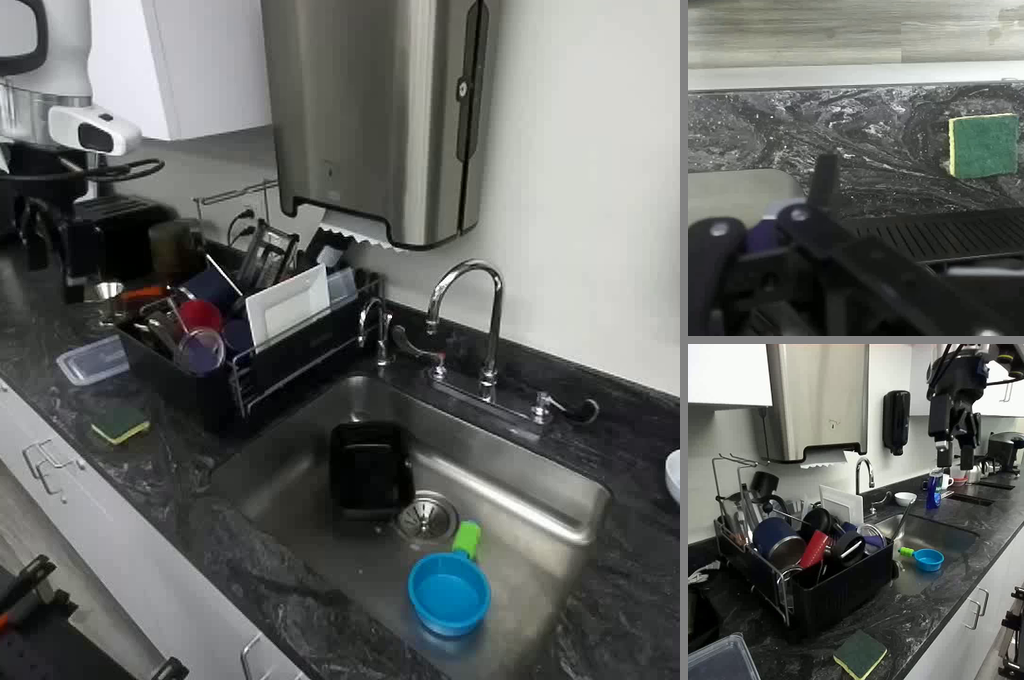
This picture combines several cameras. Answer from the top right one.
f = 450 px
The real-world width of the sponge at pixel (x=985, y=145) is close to 8.6 centimeters.
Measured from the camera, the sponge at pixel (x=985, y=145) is 53.7 centimeters away.
